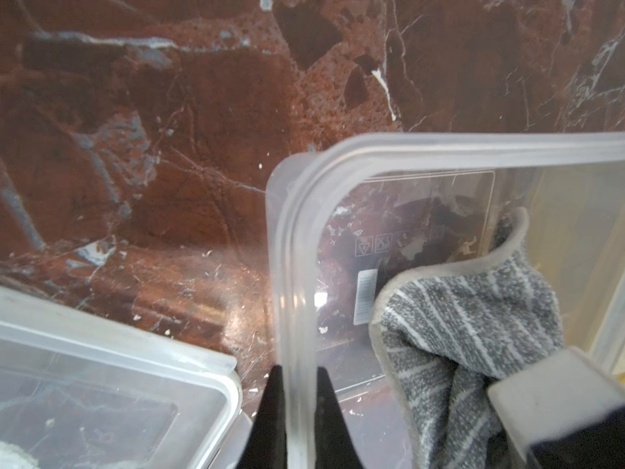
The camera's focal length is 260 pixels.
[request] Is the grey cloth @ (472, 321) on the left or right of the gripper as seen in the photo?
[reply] right
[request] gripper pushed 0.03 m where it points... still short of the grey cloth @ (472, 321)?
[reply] yes
